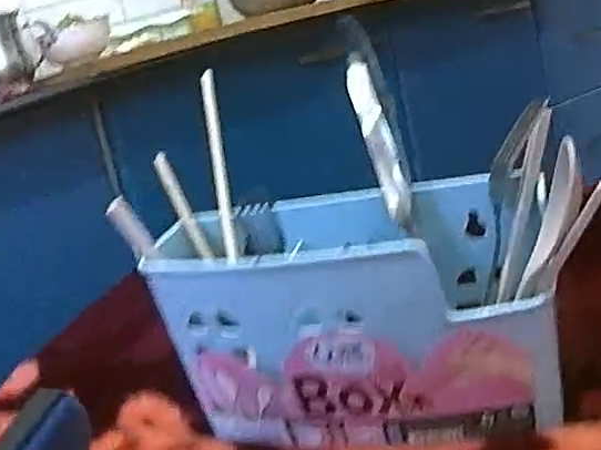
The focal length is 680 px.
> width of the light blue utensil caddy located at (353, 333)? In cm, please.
Around 12.5 cm
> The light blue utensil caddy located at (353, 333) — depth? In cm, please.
Around 29.2 cm
